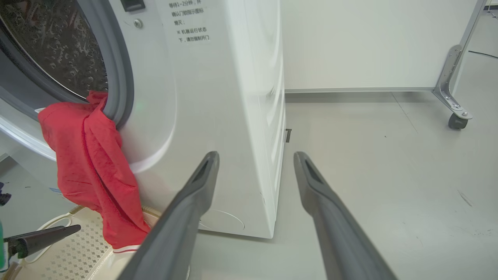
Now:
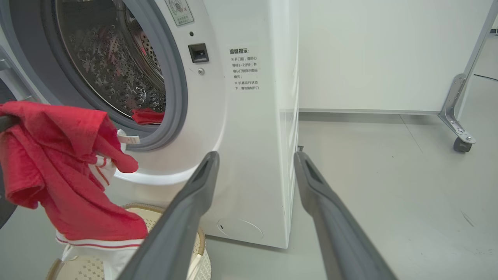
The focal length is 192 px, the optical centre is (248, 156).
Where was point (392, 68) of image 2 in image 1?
[384, 40]
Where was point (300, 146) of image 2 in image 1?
[288, 129]
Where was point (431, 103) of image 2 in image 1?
[425, 78]
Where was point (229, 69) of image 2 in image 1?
[167, 12]
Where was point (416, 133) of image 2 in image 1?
[410, 111]
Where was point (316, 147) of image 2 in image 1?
[305, 130]
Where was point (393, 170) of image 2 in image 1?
[386, 151]
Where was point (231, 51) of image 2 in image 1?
out of view
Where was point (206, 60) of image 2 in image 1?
[141, 6]
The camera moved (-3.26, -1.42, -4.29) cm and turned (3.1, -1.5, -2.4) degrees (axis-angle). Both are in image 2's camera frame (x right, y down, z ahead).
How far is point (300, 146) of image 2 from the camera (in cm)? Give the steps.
In image 1: (288, 129)
Lens distortion: small
Corrected for the turn = (288, 129) rotated by (-3.1, 1.5, 2.4) degrees = (294, 141)
Parallax in x = 294 - 300 = -6 px, too small to triangulate
Estimated depth ~ 69.3 cm
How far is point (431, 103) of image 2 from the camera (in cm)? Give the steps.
In image 1: (425, 78)
Lens distortion: too large to triangulate
Estimated depth ~ 64.6 cm
